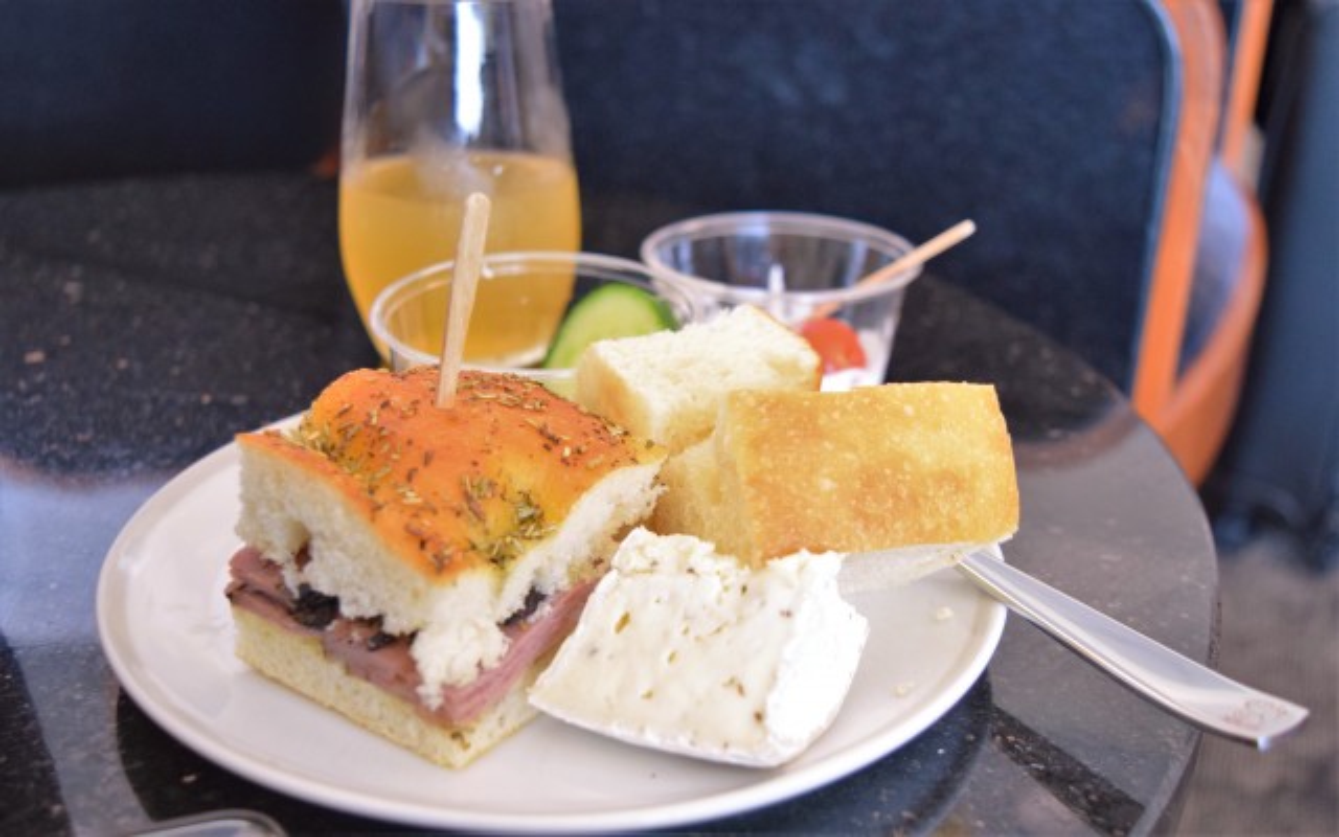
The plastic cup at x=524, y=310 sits 22.0 inches from the camera.
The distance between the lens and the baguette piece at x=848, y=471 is 16.5 inches.
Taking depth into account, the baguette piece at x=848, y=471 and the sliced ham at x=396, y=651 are 3.8 inches apart.
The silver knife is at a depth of 15.9 inches.
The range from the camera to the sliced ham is 15.1 inches.
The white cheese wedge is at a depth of 15.0 inches.
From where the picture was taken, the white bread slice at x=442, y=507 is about 15.2 inches away.
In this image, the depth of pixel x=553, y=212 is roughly 22.5 inches.
